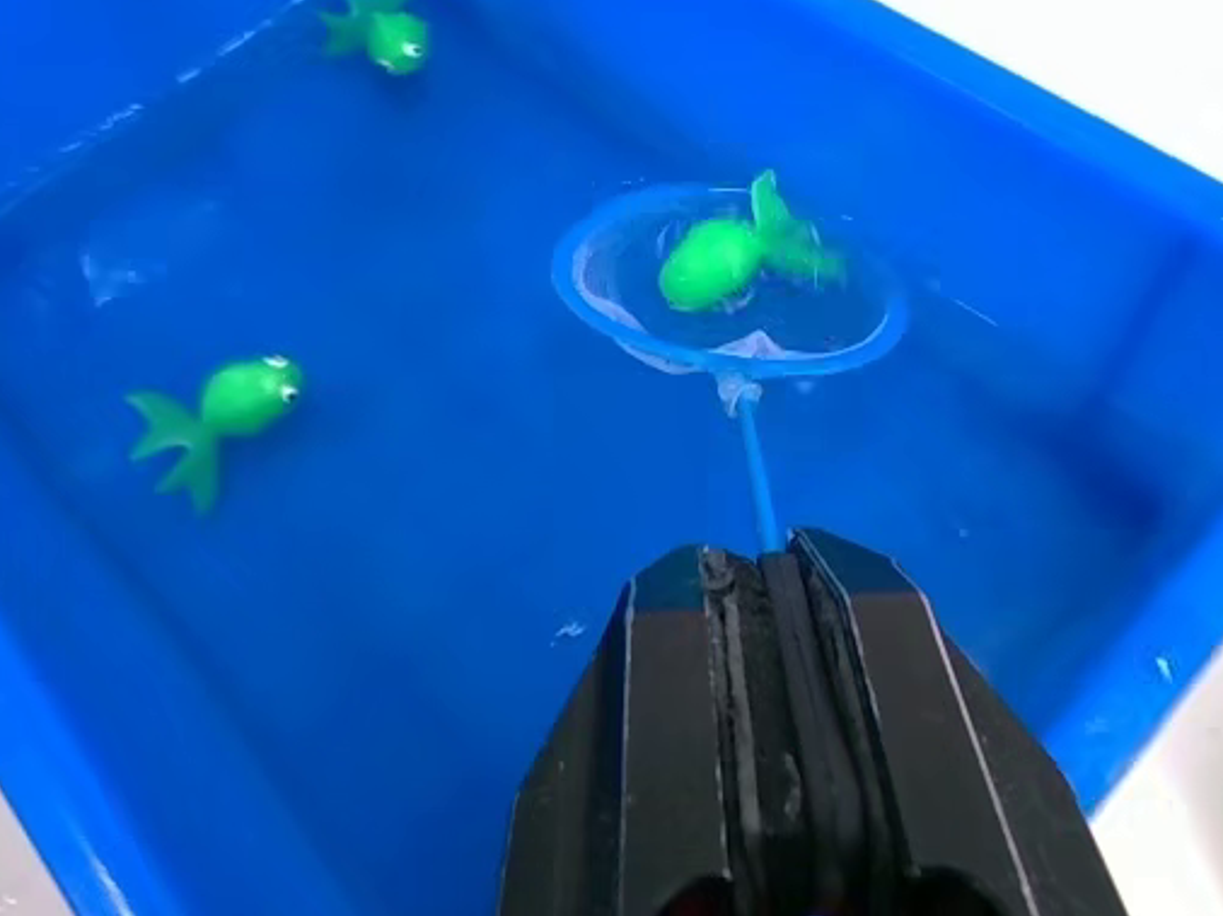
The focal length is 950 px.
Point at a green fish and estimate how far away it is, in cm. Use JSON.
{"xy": [721, 262], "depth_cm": 19.6}
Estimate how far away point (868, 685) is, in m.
0.07
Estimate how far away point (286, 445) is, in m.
0.20
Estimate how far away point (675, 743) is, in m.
0.06
